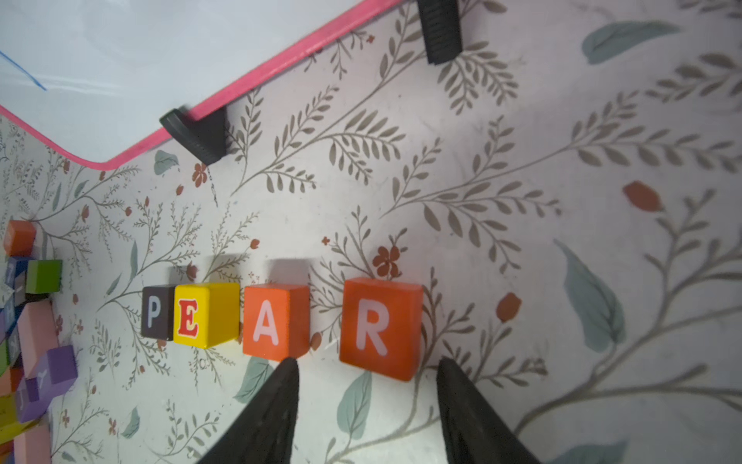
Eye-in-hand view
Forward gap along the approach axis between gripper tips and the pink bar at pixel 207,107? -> Looks like 87 millimetres.
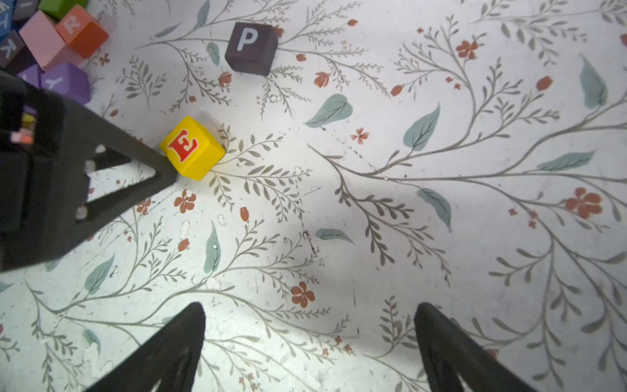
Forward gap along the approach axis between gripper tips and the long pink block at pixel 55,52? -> Looks like 160 millimetres.
